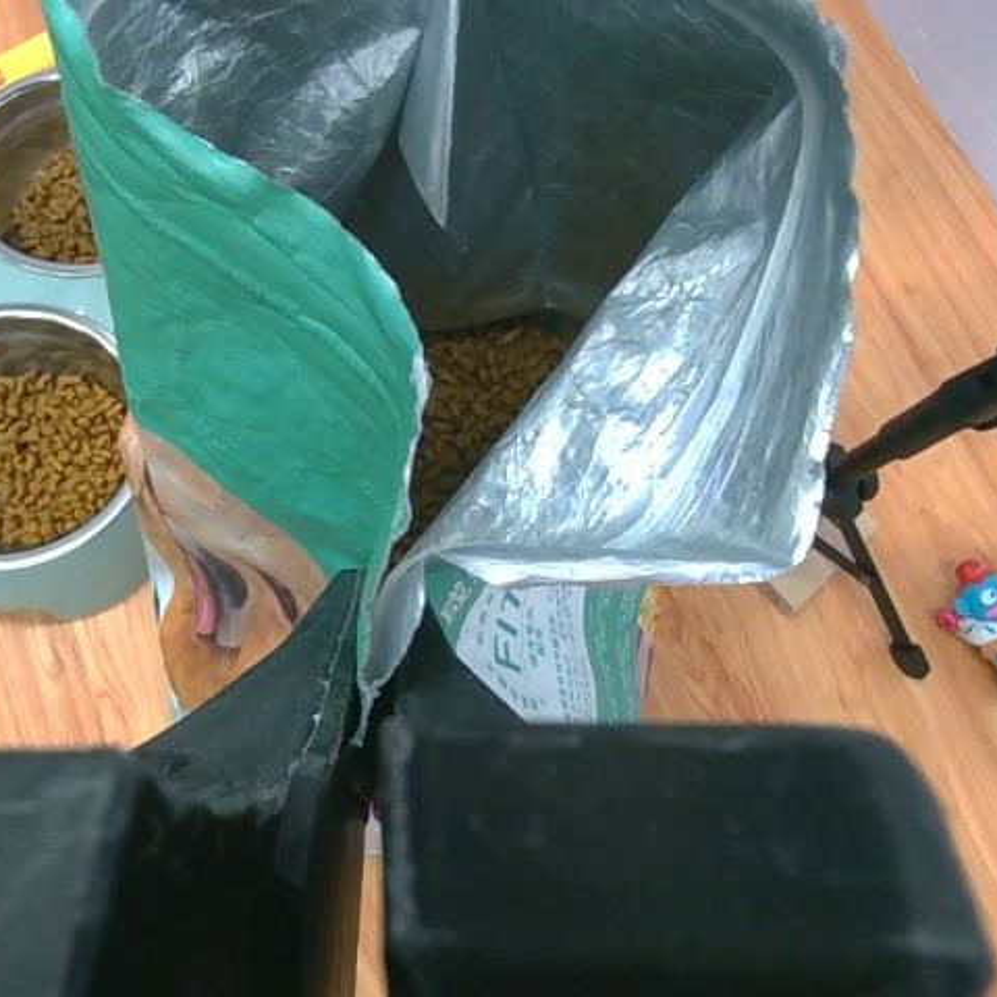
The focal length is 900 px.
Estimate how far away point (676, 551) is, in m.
0.11
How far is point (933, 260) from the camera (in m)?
0.57
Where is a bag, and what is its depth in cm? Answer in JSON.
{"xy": [376, 165], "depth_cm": 18.6}
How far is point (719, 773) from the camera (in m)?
0.03
